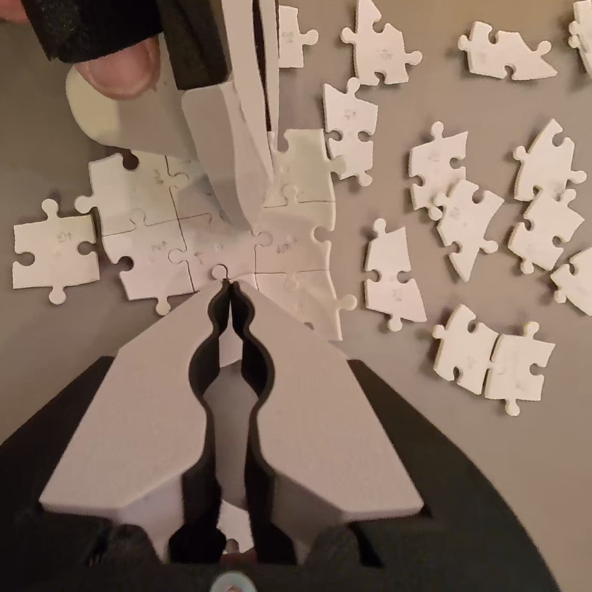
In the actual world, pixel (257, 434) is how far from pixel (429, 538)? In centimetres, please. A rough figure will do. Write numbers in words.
three centimetres

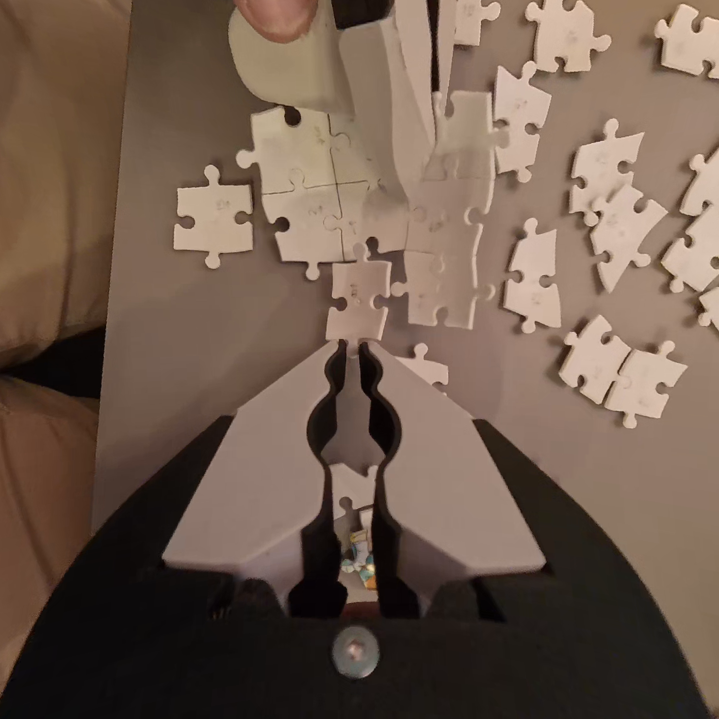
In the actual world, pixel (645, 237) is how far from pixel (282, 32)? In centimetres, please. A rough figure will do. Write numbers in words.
sixteen centimetres

